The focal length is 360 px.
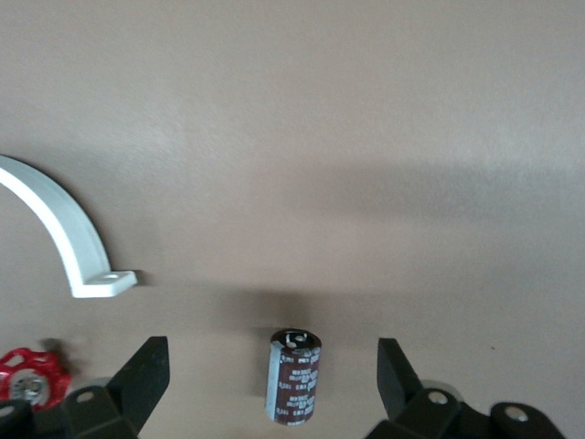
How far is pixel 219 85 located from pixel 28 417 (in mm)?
171

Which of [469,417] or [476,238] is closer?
[469,417]

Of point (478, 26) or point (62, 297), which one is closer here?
point (478, 26)

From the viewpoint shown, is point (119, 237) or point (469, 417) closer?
point (469, 417)

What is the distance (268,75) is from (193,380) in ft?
0.645

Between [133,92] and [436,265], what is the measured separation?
20.6cm

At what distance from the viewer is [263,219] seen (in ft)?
0.699

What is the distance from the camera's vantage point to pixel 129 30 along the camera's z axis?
0.198 meters

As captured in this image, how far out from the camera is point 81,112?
0.675 feet

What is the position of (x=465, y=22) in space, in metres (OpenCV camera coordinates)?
(0.094, -0.110, 0.193)

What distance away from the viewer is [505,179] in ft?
0.674

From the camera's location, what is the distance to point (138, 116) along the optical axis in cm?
20.5

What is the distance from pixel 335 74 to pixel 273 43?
1.51 inches

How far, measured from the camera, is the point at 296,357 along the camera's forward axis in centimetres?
19.5

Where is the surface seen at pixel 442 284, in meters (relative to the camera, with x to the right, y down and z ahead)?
(0.090, 0.038, 0.216)

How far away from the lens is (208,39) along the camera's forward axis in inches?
7.79

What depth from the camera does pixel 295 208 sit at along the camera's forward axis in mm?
211
